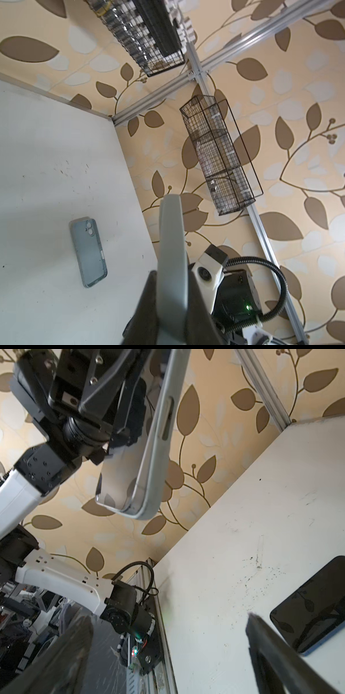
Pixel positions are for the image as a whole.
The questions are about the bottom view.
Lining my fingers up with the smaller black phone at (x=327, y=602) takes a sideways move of 8.9 in right.
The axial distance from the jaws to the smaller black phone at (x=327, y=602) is 5.3 in.
